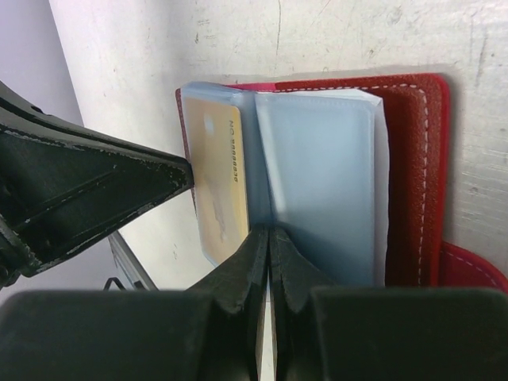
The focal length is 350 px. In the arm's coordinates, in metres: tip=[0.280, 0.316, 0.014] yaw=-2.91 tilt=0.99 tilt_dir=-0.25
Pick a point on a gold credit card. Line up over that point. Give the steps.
Gold credit card: at (211, 117)
Going straight down, the gripper lands at: (280, 227)
Error right in the image ≈ -0.031 m
Error up in the image ≈ 0.045 m
Image right, in the arm's axes = (cos(yaw), sin(yaw)) = (cos(-2.91), sin(-2.91)) = (-0.973, -0.230)
Image up, in the arm's axes = (-sin(yaw), cos(yaw)) = (0.230, -0.973)
Move = error right * image right + error up * image up = -0.031 * (-0.973, -0.230) + 0.045 * (0.230, -0.973) = (0.041, -0.037) m
Target = tip + move = (0.280, 0.316) + (0.041, -0.037) = (0.321, 0.279) m
Distance to move = sqrt(0.041^2 + (-0.037)^2) = 0.055 m
Lined up before moving (within 0.02 m)? 0.055 >= 0.02, so no
